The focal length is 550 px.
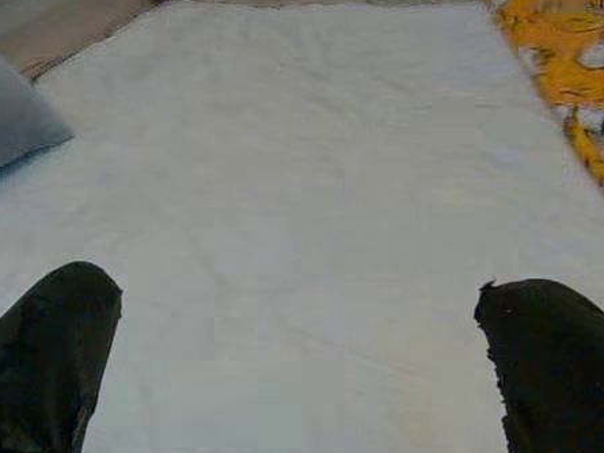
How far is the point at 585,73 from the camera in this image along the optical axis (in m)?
0.81

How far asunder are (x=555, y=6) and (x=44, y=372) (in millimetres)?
1221

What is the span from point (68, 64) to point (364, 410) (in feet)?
2.54

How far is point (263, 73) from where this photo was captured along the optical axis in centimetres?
85.3

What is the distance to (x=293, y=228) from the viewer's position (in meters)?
0.52

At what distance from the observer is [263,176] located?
599 millimetres

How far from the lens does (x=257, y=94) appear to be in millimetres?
787

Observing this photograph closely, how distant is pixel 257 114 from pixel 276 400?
0.45 metres

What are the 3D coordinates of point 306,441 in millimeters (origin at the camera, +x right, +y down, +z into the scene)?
(1, 133, 343)

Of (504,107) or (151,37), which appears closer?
(504,107)

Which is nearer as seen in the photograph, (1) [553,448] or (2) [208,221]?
(1) [553,448]

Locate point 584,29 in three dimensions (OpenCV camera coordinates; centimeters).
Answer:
(45.9, -32.3, 98.4)

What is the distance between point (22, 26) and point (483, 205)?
0.75 metres

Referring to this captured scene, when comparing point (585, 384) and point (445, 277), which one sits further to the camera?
point (445, 277)

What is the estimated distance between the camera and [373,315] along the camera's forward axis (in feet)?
1.41

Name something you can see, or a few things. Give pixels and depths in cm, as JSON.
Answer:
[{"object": "bare sheet", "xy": [299, 171], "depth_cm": 60.9}]

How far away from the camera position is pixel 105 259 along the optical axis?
47.3 cm

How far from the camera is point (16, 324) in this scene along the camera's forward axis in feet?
0.24
